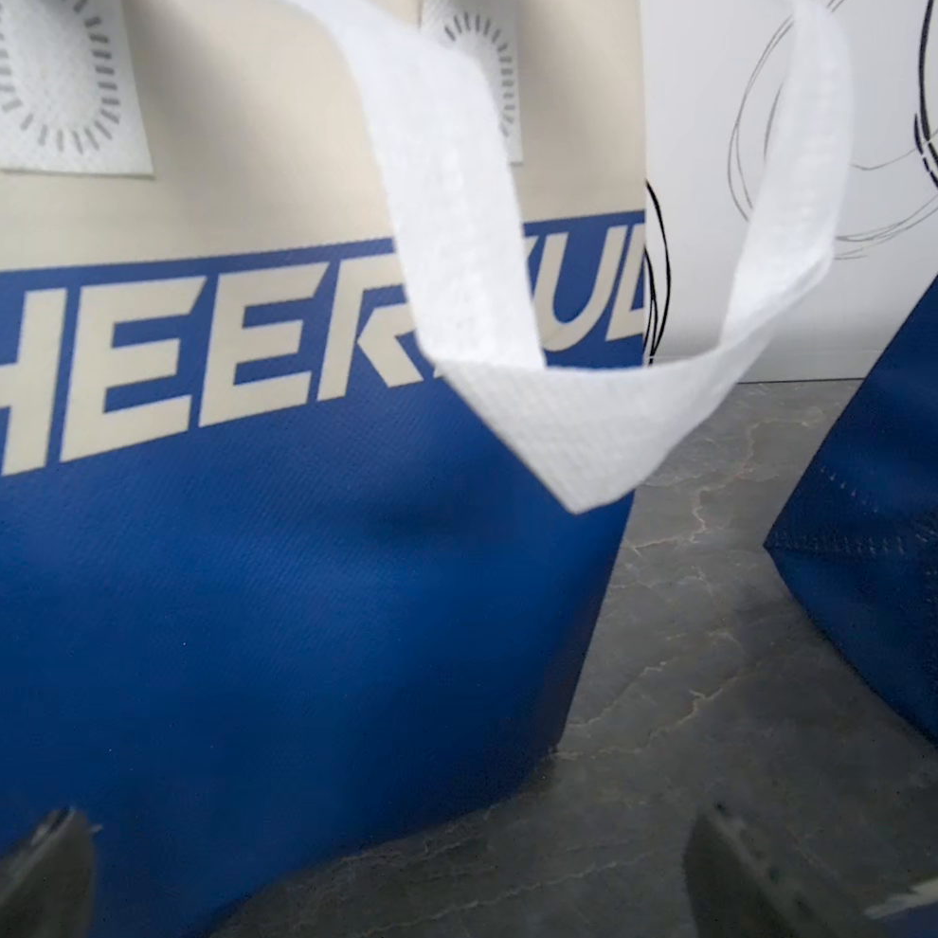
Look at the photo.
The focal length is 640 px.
**Question:** With 3cm more along my pointing direction, would I still be short of the white strap located at (591,425)? (Y/N)
**Answer:** N.

**Question:** Relative to where the hand is now, is the white strap located at (591,425) left or right?
**Answer:** Right, I think.

**Question:** For alignment with the bag located at (199,587), what lateral step should the arm take?
**Answer:** 3.7cm left, approximately.

**Question:** Quick check: fingertips to the bag located at (199,587), along the approach axis, how far?
**Answer:** 3.9cm forward.

